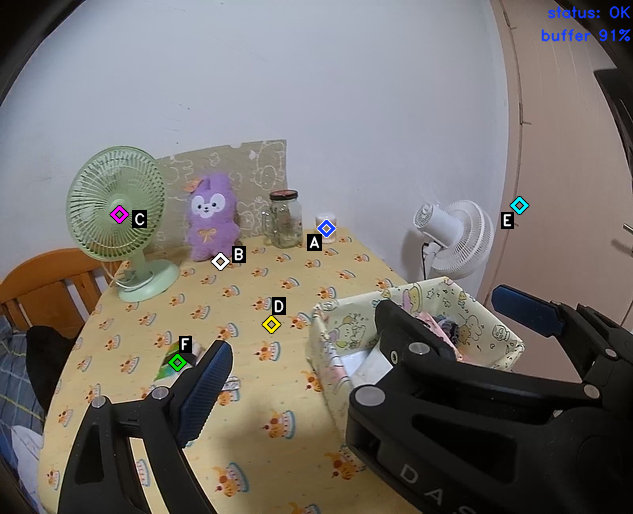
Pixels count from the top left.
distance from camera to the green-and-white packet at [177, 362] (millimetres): 258
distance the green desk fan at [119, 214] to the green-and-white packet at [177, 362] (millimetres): 282
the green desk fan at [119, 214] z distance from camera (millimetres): 310
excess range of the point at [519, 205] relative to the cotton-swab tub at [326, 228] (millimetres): 198
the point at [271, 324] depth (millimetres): 384
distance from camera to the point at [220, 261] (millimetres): 581
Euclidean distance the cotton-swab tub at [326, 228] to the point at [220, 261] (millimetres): 292
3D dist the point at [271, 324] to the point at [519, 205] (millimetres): 1213
